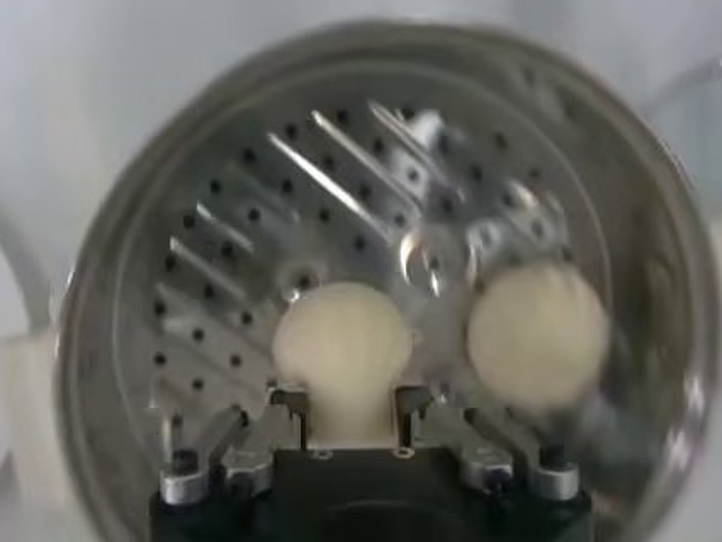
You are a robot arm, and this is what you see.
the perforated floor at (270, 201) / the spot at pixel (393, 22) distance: 11.2cm
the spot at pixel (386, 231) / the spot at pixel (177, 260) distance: 11.2cm
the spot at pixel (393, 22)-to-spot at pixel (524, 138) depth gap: 9.1cm
